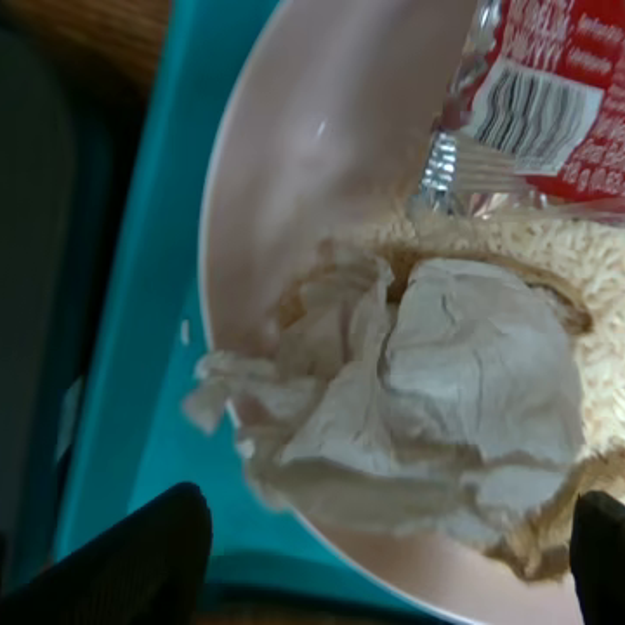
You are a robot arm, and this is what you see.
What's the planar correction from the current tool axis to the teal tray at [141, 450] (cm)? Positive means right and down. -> (-7.0, 3.3)
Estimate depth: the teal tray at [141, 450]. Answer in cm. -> 15.9
